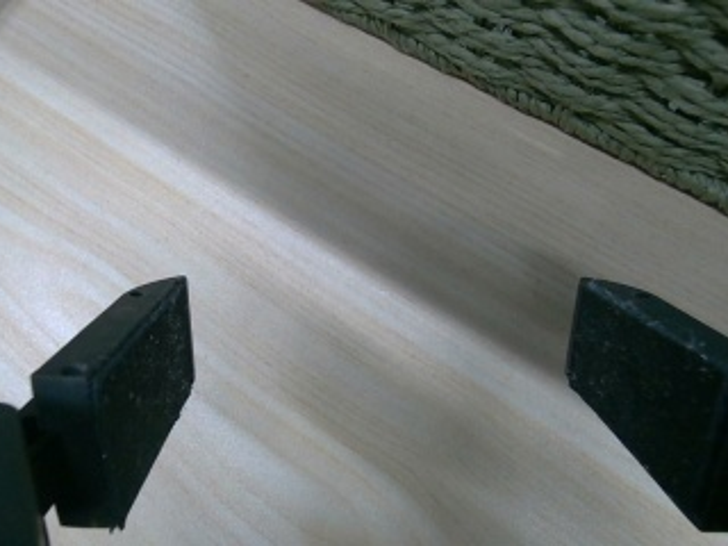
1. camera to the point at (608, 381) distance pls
3.5 in
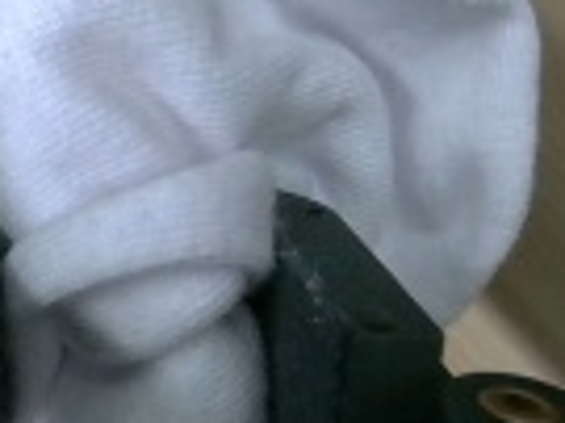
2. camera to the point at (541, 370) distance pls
8.0 in
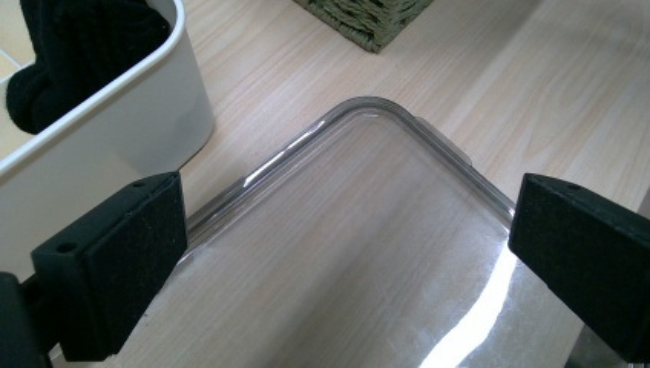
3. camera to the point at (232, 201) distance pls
7.0 in
